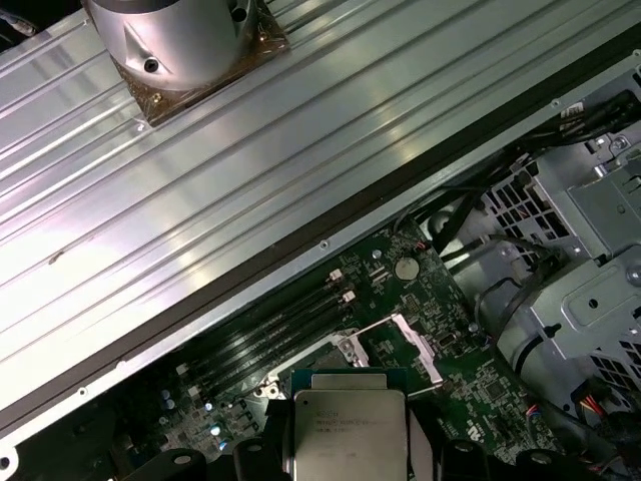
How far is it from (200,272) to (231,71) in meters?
0.195

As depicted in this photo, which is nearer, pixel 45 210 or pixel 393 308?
pixel 393 308

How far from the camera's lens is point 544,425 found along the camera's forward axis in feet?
1.051

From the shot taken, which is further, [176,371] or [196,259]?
[196,259]

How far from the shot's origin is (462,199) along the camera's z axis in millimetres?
359

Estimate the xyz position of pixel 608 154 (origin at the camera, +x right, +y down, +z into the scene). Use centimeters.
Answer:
(18.7, -5.9, 25.3)

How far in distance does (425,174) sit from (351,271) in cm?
15.7

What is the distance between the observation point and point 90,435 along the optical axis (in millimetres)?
261

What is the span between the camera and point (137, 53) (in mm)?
348

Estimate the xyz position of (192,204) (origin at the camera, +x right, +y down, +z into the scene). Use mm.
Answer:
(-122, -40, 383)

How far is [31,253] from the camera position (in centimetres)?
38.4

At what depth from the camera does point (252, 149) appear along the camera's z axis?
1.267 feet

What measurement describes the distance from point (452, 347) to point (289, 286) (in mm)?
145

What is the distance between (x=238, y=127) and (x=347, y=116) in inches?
4.18

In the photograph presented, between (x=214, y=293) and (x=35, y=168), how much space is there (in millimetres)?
322

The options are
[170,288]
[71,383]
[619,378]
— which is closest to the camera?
[71,383]

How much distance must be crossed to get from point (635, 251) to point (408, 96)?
0.760 feet

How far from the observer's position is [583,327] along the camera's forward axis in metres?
0.250

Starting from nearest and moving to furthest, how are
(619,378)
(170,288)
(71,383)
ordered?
(71,383), (619,378), (170,288)

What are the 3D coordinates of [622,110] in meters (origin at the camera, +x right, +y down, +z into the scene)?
(0.176, -0.079, 0.227)

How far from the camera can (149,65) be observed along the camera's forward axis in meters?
0.361

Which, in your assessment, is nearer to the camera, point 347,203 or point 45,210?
point 347,203

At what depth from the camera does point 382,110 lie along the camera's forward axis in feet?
1.266
